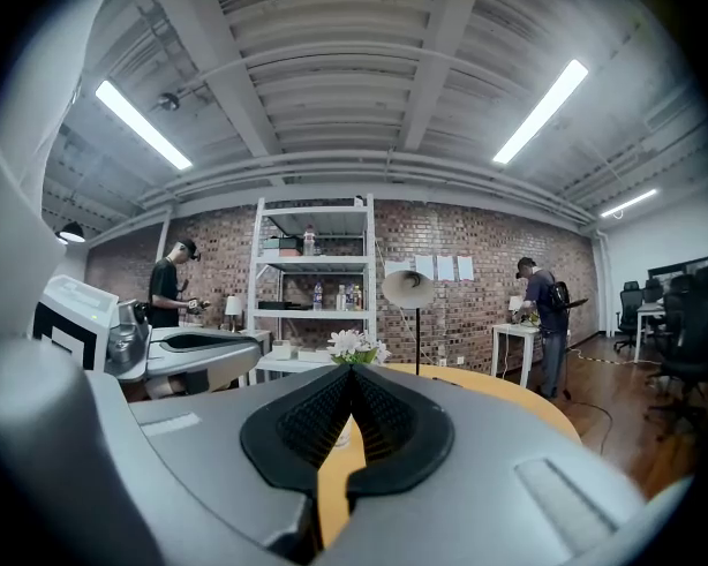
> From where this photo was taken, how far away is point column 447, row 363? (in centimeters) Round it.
I'd say 181 cm.
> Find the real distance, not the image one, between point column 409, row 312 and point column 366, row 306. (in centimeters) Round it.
Looks like 50 cm.
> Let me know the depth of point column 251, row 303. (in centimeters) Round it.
Somewhere near 125 cm.
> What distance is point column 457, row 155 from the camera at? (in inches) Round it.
Maybe 69 in.
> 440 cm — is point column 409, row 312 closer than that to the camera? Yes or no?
yes
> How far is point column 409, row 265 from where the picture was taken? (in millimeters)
Maybe 1921 mm.
